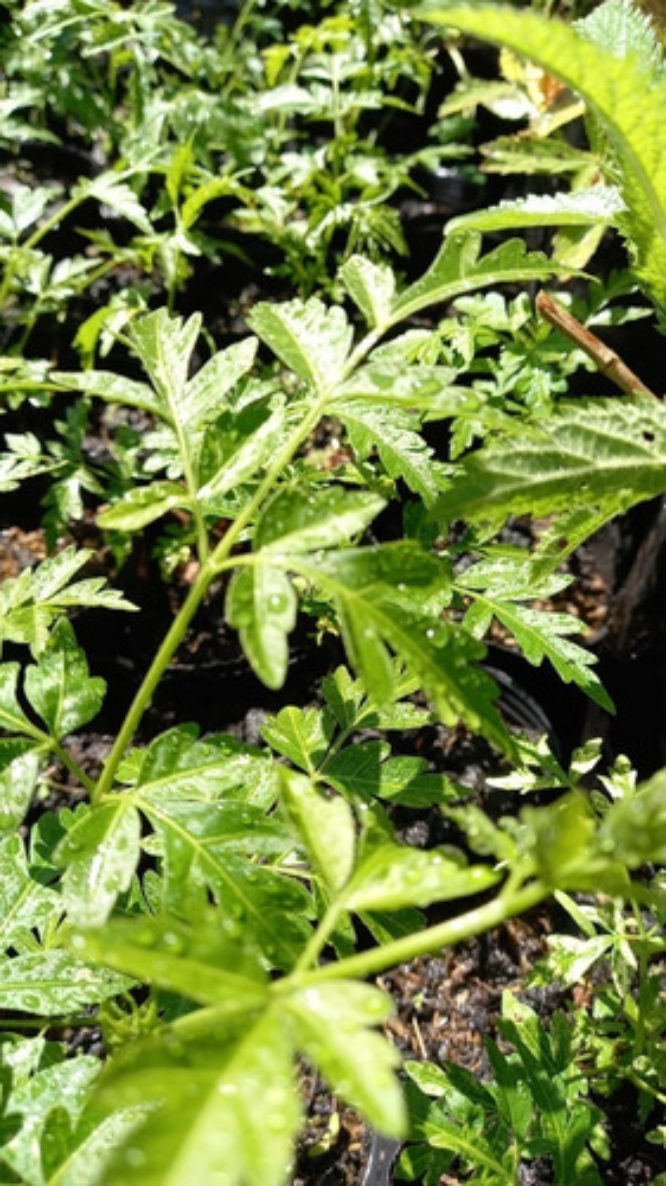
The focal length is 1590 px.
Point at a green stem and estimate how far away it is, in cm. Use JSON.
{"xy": [195, 601], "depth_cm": 41.6}
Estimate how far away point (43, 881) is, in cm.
52.4
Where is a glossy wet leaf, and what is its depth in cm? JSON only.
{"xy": [178, 957], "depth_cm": 34.4}
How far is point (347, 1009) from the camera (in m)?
0.34
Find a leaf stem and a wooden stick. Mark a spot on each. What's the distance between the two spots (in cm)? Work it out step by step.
Leaf stem: at (430, 938), depth ≈ 34.7 cm
Wooden stick: at (591, 347), depth ≈ 49.1 cm
Difference across the image ≈ 16.2 cm
Depth difference = 49.1 − 34.7 = 14.4 cm
Total distance = √(difference across the image² + depth difference²) = √(16.2² + 14.4²) = 21.7 cm
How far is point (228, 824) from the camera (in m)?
0.44
